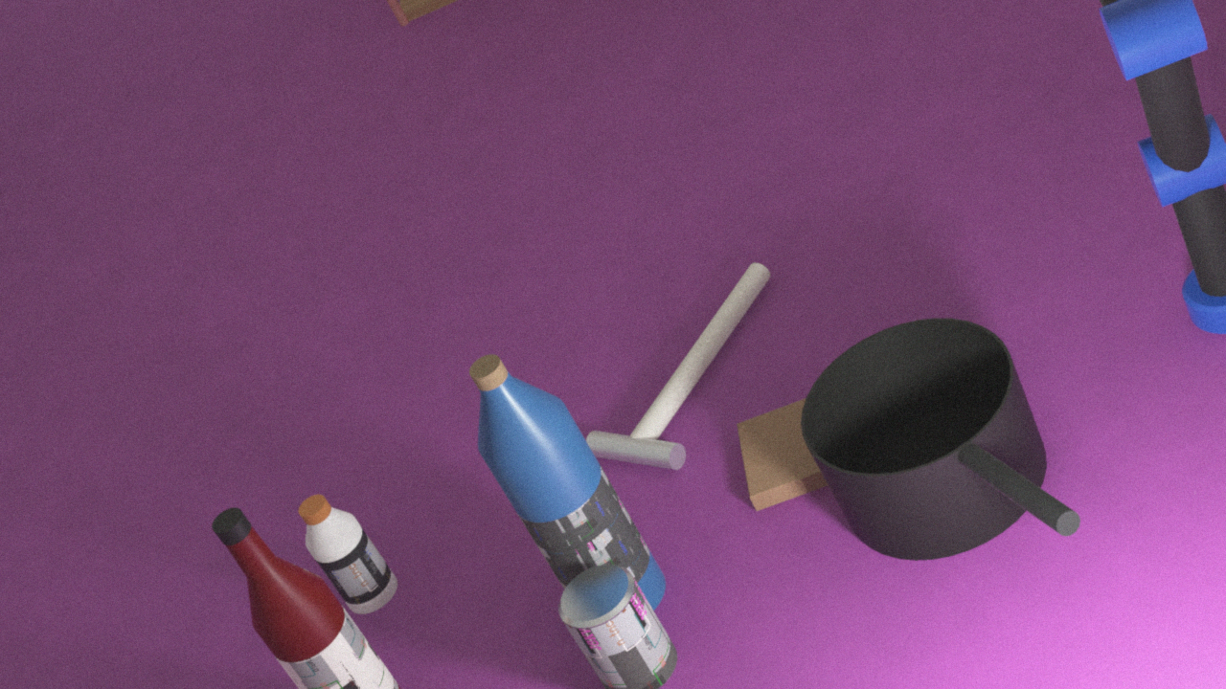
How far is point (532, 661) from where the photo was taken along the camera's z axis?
2163 mm

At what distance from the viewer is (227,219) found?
119.60 inches

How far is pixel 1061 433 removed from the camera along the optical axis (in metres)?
2.100

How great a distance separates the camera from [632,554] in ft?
6.930

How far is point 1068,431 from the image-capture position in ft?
6.885

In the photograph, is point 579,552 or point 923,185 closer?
point 579,552

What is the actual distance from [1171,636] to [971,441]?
23.7 centimetres

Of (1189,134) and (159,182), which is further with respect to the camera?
(159,182)

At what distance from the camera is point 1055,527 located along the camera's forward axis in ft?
5.986

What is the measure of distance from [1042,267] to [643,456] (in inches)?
17.47

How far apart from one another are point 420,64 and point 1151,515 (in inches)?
58.00

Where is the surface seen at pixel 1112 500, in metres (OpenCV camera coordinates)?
(0.441, 0.138, 2.013)

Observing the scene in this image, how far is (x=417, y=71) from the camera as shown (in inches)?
123.20

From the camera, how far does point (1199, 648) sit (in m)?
1.853

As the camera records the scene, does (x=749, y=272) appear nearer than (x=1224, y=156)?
No

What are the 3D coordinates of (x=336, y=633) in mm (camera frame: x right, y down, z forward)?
(-251, 262, 2066)

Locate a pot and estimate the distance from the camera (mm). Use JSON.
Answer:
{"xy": [919, 420], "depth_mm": 2185}

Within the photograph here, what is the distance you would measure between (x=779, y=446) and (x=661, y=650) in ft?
0.876
